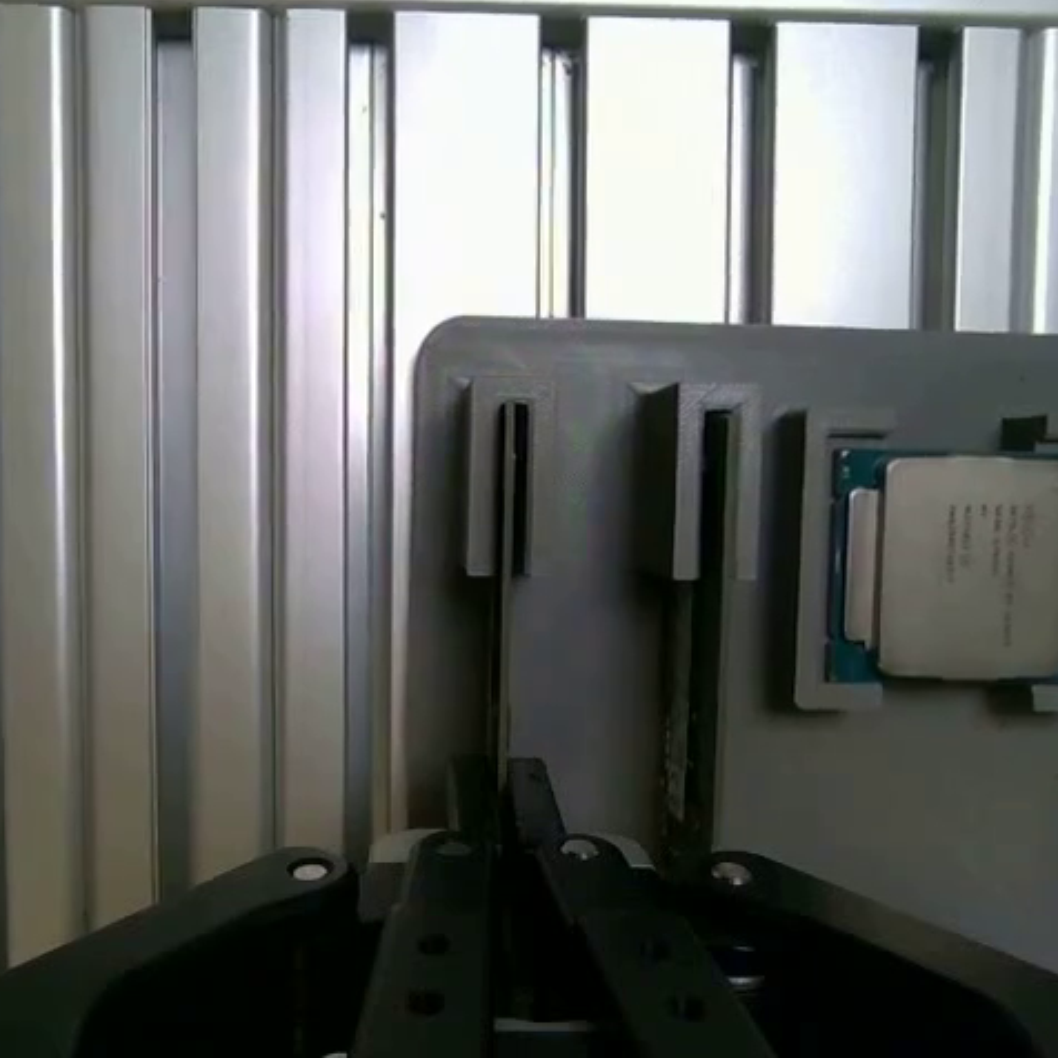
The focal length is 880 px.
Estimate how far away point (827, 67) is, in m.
0.182
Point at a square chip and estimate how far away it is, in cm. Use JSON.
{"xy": [963, 552], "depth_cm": 16.1}
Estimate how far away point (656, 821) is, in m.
0.175
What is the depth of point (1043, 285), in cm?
18.5
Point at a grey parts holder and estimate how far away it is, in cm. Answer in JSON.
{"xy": [685, 719], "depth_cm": 16.2}
